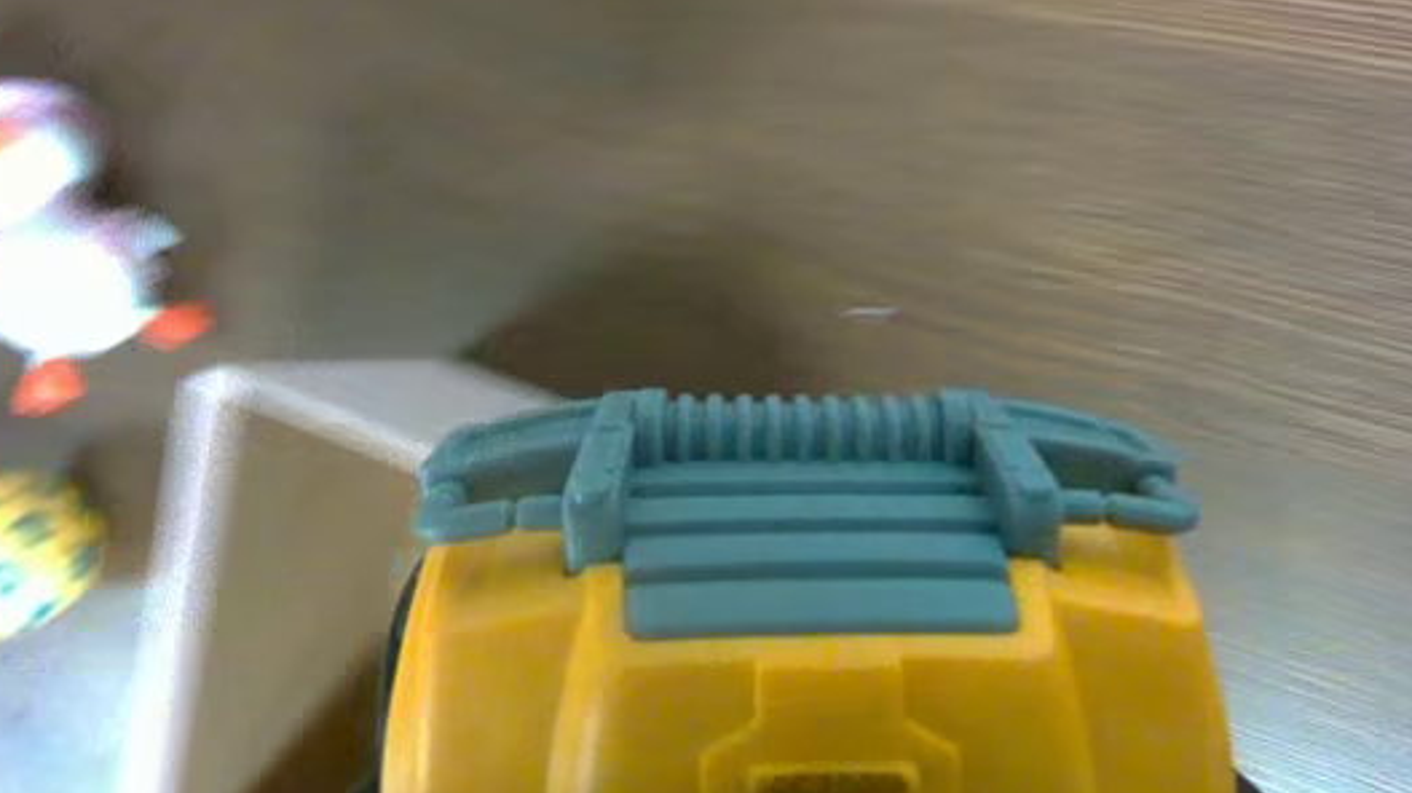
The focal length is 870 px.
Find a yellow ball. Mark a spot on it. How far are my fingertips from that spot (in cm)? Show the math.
Where the fingertips would meet: at (764, 744), depth ≈ 9.5 cm
Yellow ball: at (9, 526), depth ≈ 35.3 cm
Ahead = object depth − fingertip depth = 35.3 − 9.5 = 25.8 cm
Right of the fingertips ≈ -31.0 cm
Down from the fingertips ≈ 0.7 cm
Total distance = √(ahead² + right² + down²) = √(25.8² + (-31.0)² + 0.7²) = 40.3 cm
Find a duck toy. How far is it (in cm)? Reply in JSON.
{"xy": [52, 282], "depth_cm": 33.2}
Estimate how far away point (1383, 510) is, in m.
0.244
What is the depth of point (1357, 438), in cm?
24.4
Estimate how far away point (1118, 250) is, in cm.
25.8
